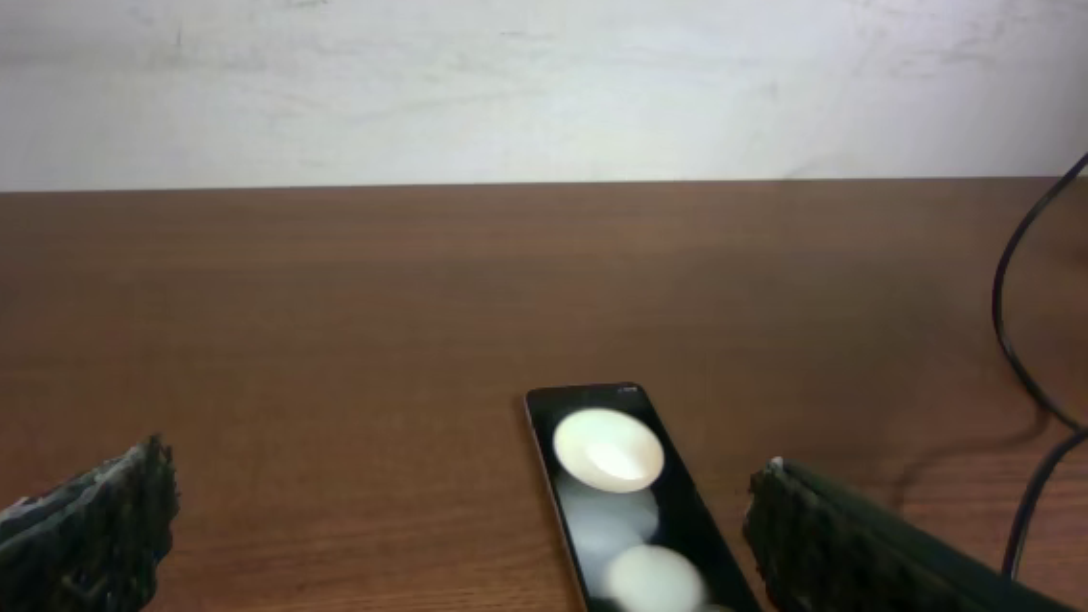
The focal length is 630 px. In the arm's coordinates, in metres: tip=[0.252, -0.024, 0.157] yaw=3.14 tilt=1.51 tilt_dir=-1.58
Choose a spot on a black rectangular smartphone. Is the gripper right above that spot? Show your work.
Black rectangular smartphone: pixel (655, 564)
Spot straight below the gripper: below the picture
Offset right in the picture ≈ 0.083 m
Offset up in the picture ≈ 0.103 m
Picture right, in the arm's axes = (cos(yaw), sin(yaw)) = (cos(3.14), sin(3.14)) = (-1.000, 0.002)
Picture up, in the arm's axes = (-sin(yaw), cos(yaw)) = (-0.002, -1.000)
Move = offset right × picture right + offset up × picture up = 0.083 × (-1.000, 0.002) + 0.103 × (-0.002, -1.000) = (-0.083, -0.103) m
New position = tip + move = (0.252, -0.024) + (-0.083, -0.103) = (0.169, -0.127) m
Length of the move = √((-0.083)² + (-0.103)²) = 0.132 m
Lined up (within 0.02 m)? 0.132 ≥ 0.02, so no
